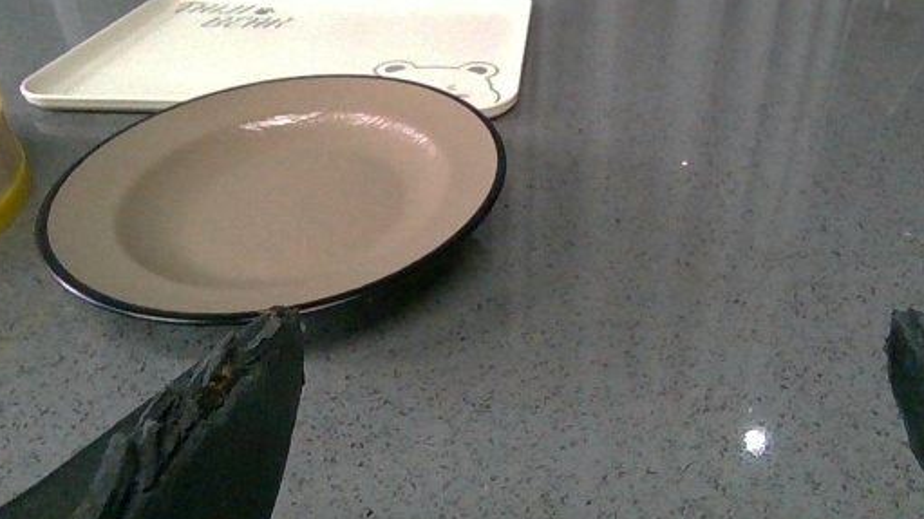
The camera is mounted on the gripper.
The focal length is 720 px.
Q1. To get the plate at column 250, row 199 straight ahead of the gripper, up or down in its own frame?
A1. down

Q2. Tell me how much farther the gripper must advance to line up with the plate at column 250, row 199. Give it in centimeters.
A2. 25

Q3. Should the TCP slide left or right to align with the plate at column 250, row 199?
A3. left

